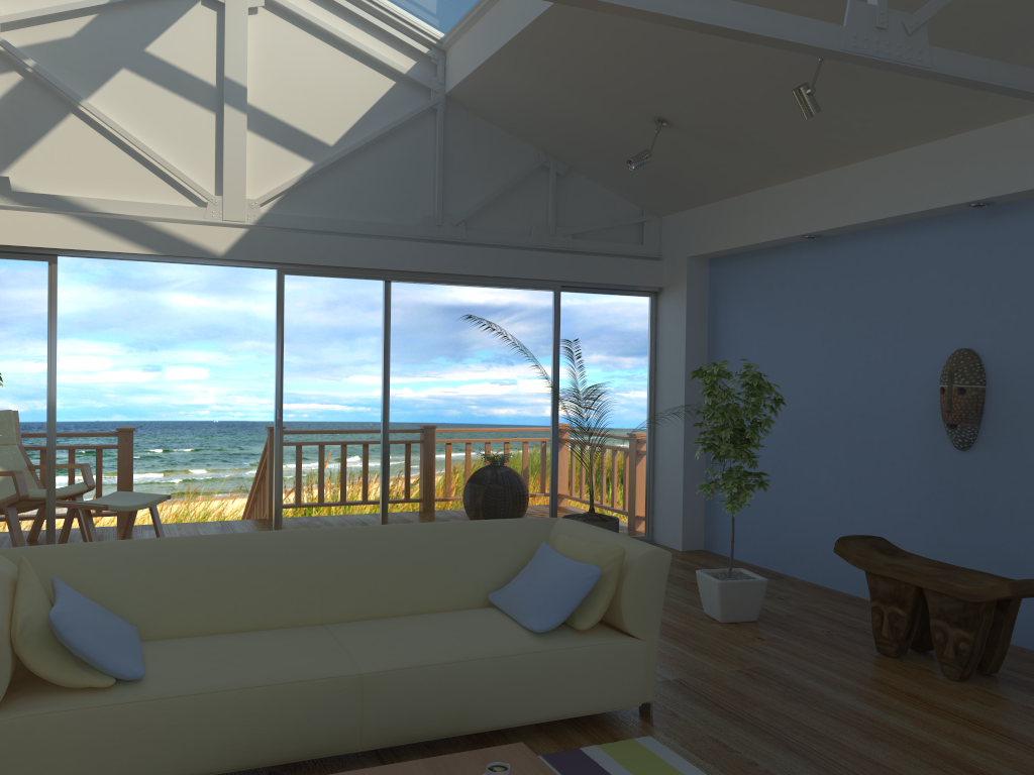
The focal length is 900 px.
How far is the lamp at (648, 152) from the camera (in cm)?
550.9
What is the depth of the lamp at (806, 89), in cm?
423.9
